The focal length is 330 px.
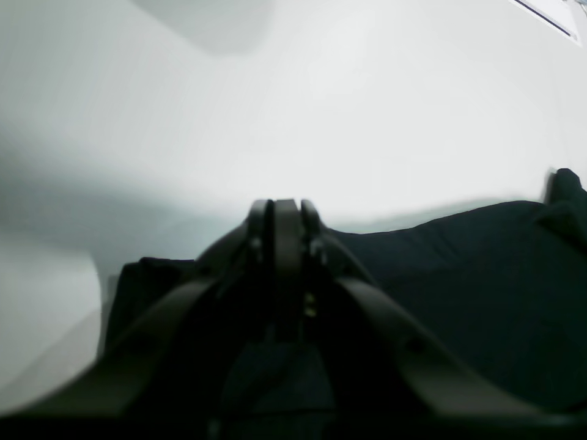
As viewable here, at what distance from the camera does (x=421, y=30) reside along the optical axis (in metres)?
0.364

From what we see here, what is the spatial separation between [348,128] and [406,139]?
62mm

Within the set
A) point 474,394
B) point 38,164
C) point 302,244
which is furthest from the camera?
point 38,164

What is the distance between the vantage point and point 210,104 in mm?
254

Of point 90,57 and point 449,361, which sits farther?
point 90,57

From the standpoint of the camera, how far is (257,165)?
0.838ft

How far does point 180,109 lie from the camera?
24.5cm

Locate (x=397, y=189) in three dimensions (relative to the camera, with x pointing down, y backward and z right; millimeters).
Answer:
(-27, -298, 92)

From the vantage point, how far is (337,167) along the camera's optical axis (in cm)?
28.1

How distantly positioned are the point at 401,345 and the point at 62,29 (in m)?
0.296

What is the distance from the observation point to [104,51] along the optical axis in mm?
235

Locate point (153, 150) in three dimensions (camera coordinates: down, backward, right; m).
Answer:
(-0.049, -0.230, -0.099)

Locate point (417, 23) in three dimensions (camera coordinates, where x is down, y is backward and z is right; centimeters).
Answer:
(-21.2, -36.5, 13.3)

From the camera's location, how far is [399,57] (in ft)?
1.119

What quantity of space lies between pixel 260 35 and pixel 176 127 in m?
0.118

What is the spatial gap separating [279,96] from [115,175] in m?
0.143

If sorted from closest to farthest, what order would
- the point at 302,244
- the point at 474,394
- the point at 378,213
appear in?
the point at 474,394, the point at 302,244, the point at 378,213

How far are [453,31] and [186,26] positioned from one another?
29.8 centimetres

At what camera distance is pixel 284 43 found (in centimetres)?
29.5

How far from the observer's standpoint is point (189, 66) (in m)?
0.256

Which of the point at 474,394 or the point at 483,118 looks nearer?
the point at 474,394

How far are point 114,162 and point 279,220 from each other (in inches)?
6.59
